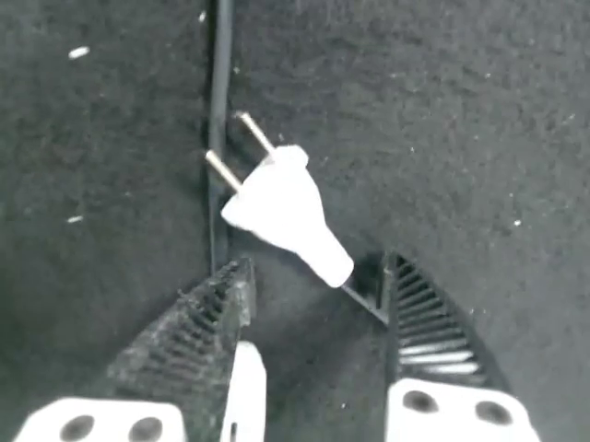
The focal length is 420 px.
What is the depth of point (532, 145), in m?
0.13
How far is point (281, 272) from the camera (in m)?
0.12
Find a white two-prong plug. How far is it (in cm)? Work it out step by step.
Position in the image: (275, 204)
Opposite edges: (262, 240), (306, 168)
Apparent size = √((306 − 262)² + (240 − 168)²) = 84 px
Real size ≈ 2.3 cm
Distance = focal length × real size ÷ apparent size = 420 × 2.3 ÷ 84 = 11.5 cm
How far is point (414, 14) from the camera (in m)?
0.11
